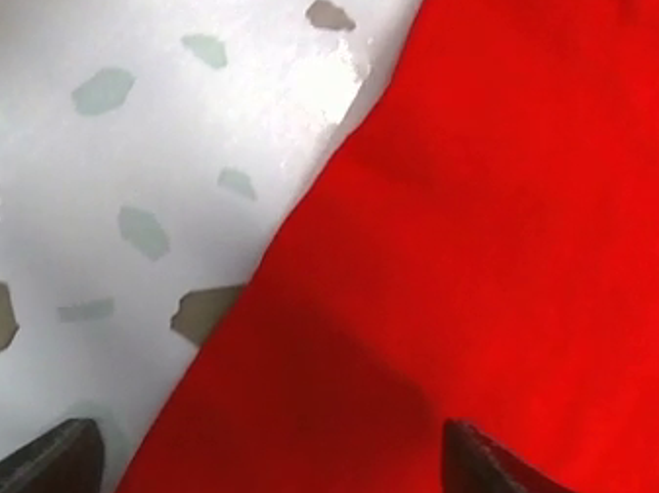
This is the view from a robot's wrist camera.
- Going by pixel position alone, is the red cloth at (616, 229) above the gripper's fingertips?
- yes
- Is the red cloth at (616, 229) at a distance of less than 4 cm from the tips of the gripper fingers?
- no
